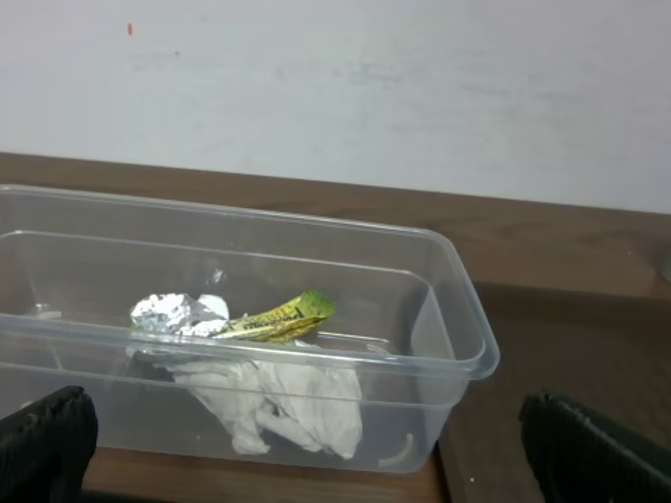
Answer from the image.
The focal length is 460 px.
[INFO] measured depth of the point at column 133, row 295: 33.4 centimetres
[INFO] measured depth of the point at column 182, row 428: 23.9 centimetres
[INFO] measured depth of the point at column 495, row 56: 55.9 centimetres
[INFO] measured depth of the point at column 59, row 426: 7.9 centimetres
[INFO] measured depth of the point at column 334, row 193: 59.7 centimetres
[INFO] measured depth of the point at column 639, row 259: 54.5 centimetres
